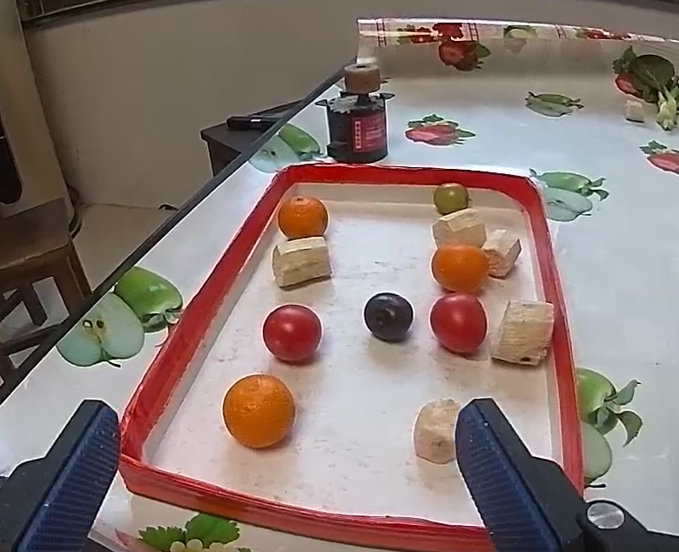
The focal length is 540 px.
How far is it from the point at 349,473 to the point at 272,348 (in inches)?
3.23

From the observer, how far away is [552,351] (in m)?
0.288

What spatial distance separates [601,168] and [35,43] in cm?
206.3

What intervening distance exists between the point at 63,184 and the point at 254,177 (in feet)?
5.897

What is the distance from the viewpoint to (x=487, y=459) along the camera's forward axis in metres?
0.100

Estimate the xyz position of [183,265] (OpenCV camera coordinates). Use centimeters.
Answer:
(-10.8, -0.7, 36.0)

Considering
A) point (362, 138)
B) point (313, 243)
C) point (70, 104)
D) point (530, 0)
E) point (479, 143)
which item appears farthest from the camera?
point (70, 104)

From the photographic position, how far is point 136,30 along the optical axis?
1.611 meters

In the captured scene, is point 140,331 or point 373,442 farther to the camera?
point 140,331

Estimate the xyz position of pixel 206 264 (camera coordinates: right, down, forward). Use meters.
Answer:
(-0.092, -0.008, 0.367)

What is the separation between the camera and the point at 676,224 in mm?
390

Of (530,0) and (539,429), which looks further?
(530,0)

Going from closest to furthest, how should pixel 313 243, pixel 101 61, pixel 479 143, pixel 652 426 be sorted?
pixel 652 426, pixel 313 243, pixel 479 143, pixel 101 61

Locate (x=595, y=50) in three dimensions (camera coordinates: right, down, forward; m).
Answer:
(0.380, -0.320, 0.669)

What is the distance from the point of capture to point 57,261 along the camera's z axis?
0.986 metres

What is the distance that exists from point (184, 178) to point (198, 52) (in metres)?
0.511

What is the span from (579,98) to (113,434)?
71.2cm

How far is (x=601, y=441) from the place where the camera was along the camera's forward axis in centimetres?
23.8

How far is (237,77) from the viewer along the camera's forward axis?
1.635m

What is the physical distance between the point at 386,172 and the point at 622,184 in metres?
0.229

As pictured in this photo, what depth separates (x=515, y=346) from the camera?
27.0 centimetres

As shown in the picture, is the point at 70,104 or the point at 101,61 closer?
the point at 101,61

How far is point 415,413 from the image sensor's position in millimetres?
262
